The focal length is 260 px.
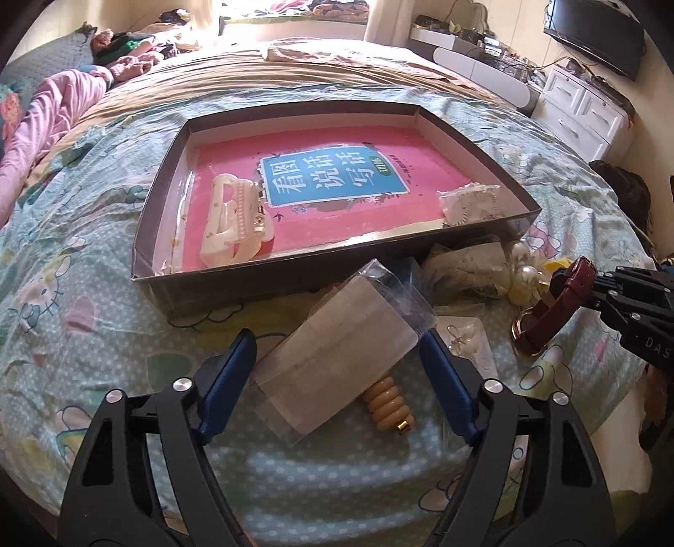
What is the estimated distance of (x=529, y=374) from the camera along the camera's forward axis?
0.12 meters

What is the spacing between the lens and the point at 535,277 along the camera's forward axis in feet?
0.47

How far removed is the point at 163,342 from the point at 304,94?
436mm

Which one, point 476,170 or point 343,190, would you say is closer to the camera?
point 343,190

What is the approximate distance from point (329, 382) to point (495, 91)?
197.0 centimetres

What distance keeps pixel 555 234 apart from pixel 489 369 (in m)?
0.21

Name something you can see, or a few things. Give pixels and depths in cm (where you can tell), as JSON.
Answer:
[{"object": "white jewelry packet", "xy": [472, 204], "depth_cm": 19.3}, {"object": "clear plastic box", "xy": [337, 358]}, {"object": "shallow dark tray", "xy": [219, 282], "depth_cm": 11.5}]

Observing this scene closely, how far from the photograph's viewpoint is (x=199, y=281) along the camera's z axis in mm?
110

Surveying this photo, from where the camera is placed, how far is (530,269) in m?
0.14

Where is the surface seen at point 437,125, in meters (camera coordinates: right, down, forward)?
(0.128, -0.182, 0.277)

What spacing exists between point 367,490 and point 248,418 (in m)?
0.07

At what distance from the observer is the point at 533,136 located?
0.43 meters

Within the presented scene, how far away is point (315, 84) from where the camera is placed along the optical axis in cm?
40.8

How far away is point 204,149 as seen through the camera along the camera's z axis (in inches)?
9.48

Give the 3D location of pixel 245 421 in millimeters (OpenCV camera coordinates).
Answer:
(-43, 72, 102)

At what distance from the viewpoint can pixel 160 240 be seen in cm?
14.2

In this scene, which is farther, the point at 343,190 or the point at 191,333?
the point at 343,190
